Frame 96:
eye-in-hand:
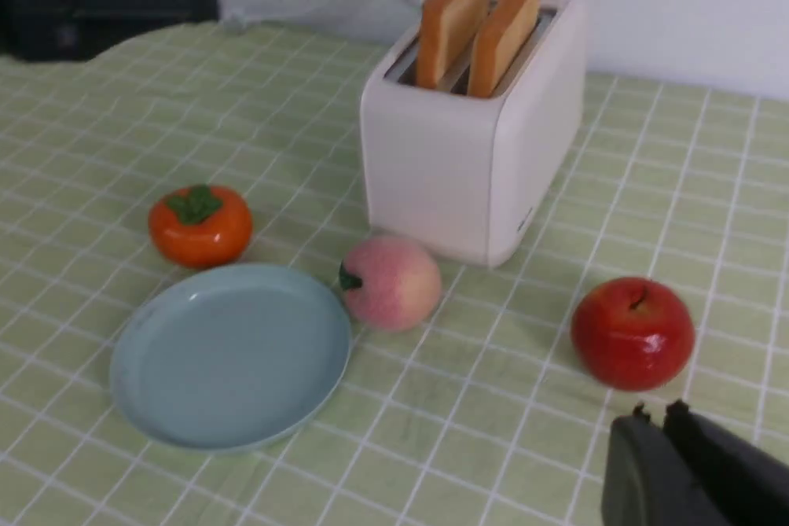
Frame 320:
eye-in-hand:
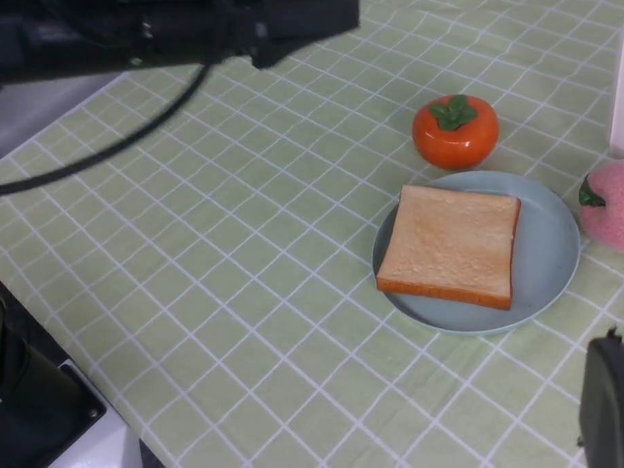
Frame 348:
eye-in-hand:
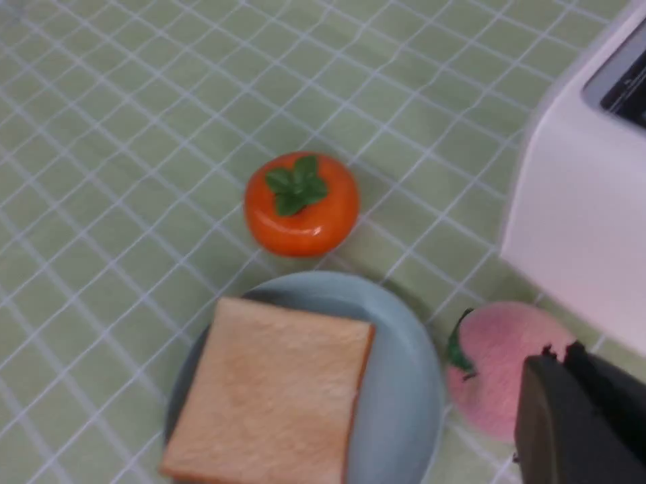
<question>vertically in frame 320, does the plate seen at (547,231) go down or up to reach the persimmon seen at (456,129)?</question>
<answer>up</answer>
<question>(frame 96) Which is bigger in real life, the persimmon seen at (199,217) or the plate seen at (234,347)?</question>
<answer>plate</answer>
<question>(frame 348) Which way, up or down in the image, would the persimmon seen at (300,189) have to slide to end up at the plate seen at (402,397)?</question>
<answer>down</answer>
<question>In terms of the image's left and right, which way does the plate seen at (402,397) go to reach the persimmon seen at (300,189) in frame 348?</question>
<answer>left</answer>
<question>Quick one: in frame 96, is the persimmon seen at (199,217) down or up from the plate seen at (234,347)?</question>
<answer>up</answer>
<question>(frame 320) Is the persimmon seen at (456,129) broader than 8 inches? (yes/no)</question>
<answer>No.</answer>
